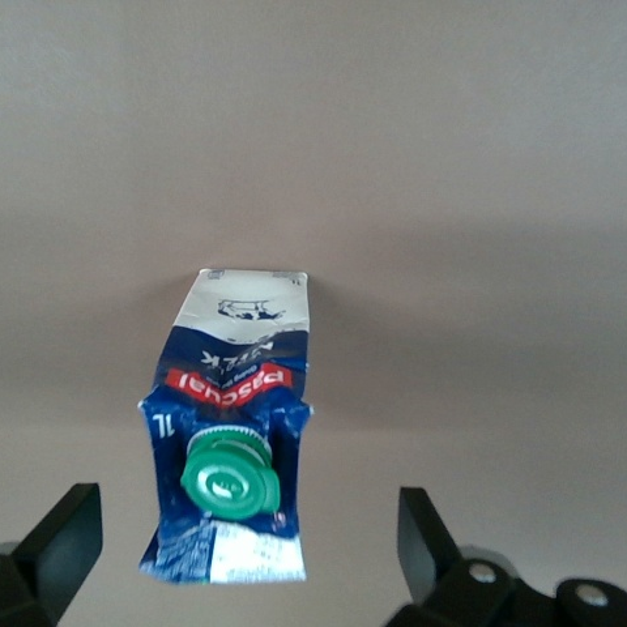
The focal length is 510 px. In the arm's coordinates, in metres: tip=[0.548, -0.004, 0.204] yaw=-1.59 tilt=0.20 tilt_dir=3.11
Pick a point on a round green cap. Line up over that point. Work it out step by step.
Round green cap: pixel (227, 480)
Going straight down, the gripper lands at: (255, 489)
Error right in the image ≈ -0.009 m
Error up in the image ≈ 0.002 m
Image right, in the arm's axes = (cos(yaw), sin(yaw)) = (cos(-1.59), sin(-1.59)) = (-0.019, -1.000)
Image up, in the arm's axes = (-sin(yaw), cos(yaw)) = (1.000, -0.019)
Move = error right × image right + error up × image up = -0.009 × (-0.019, -1.000) + 0.002 × (1.000, -0.019) = (0.002, 0.009) m
Goal = tip + move = (0.548, -0.004) + (0.002, 0.009) = (0.550, 0.005) m
Length of the move = √(0.002² + 0.009²) = 0.009 m
Lined up to begin with (within 0.02 m)? 0.009 < 0.02, so yes
